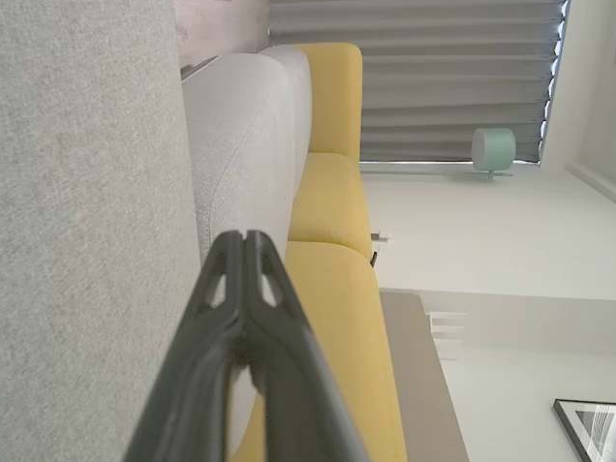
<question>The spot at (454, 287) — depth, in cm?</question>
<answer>Around 213.3 cm.</answer>
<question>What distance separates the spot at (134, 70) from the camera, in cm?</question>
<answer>Around 24.0 cm.</answer>
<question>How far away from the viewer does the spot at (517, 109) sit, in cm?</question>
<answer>Around 366.3 cm.</answer>
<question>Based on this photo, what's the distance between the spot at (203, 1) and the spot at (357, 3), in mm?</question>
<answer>Around 2007 mm.</answer>
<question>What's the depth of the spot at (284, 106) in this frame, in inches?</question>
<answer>Around 50.3 in.</answer>
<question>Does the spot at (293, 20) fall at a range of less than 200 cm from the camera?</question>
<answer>No.</answer>
